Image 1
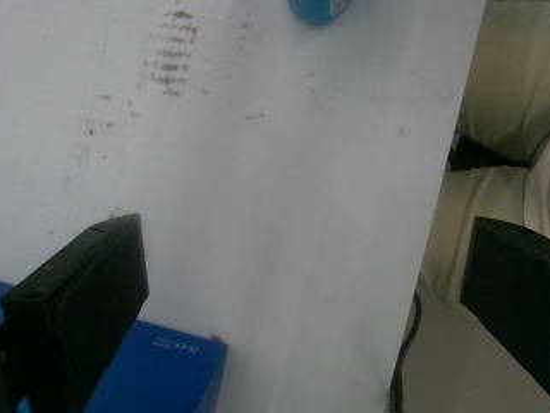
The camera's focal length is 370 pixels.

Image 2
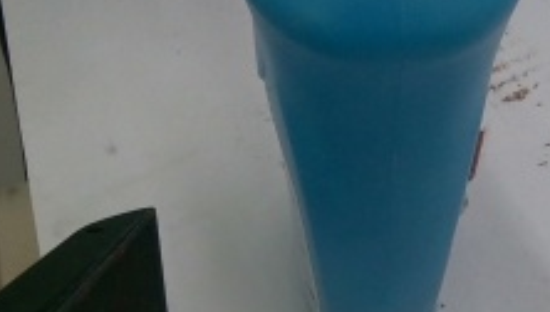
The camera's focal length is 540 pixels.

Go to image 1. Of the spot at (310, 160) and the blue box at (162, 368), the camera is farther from the spot at (310, 160).
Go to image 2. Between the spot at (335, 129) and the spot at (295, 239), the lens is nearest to the spot at (335, 129).
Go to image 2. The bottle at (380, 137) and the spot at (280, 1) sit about 1.2 inches from each other.
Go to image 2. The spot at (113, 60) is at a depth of 12.8 inches.
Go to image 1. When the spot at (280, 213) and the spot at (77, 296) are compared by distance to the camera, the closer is the spot at (77, 296).
